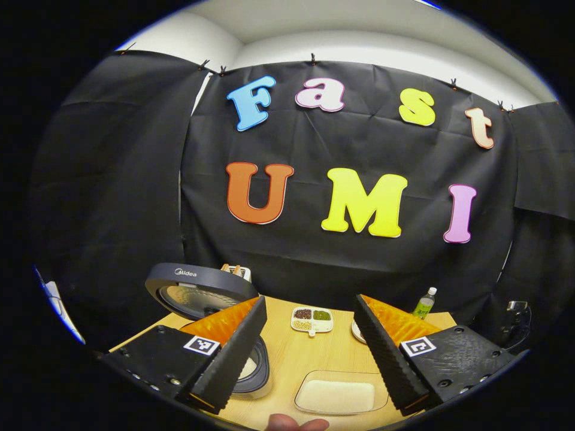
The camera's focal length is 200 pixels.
Euclidean distance the point at (429, 113) to the point at (368, 337) (mm): 944
sensor-to-point at (269, 206) distance (mm): 812
depth at the point at (179, 200) (mm): 852
distance camera to the point at (370, 149) (mm): 676
